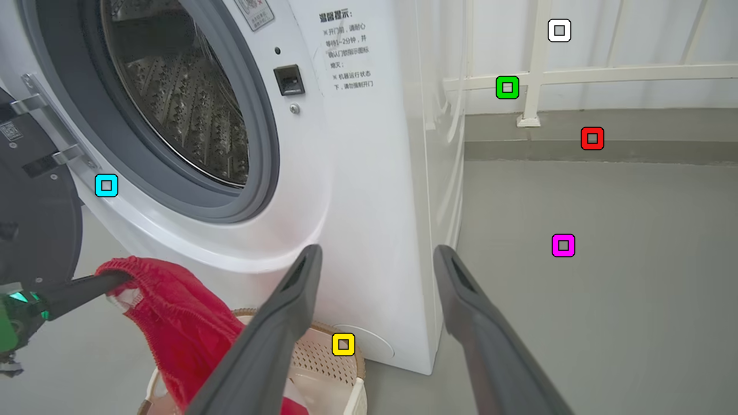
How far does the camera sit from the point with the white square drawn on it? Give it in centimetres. Somewhere near 91.5 cm.
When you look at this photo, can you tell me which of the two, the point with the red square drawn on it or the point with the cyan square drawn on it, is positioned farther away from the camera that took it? The point with the red square drawn on it, it's more distant.
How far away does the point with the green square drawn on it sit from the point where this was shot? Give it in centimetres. Looks like 104.3 cm.
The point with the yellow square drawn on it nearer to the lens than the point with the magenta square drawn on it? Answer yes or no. Yes.
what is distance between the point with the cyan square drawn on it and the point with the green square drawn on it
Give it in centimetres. Somewhere around 121.6 cm.
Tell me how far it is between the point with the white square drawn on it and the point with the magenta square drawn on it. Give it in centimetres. My estimate is 77.6 cm.
